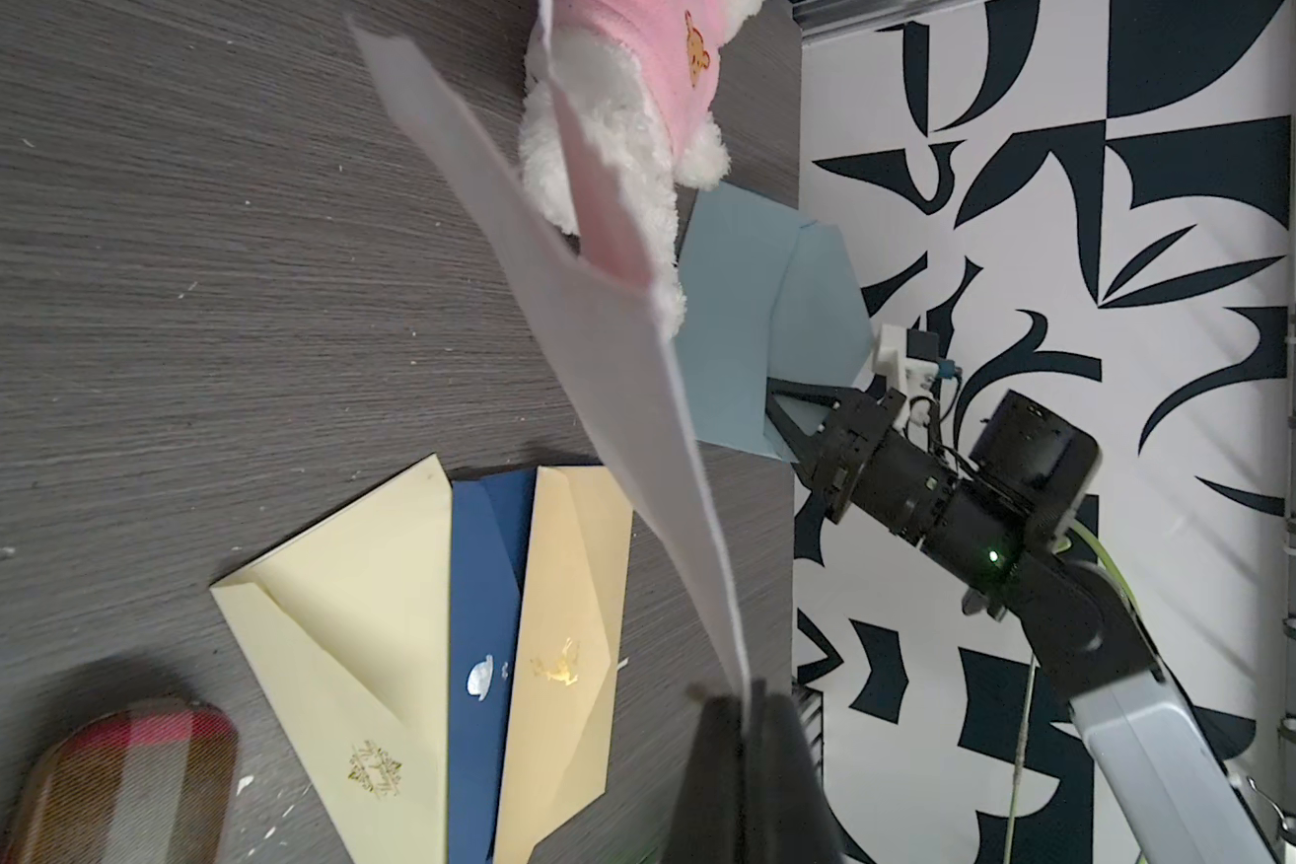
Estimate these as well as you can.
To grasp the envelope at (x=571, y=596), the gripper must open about 6.0 centimeters.
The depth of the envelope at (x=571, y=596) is 39.9 centimeters.
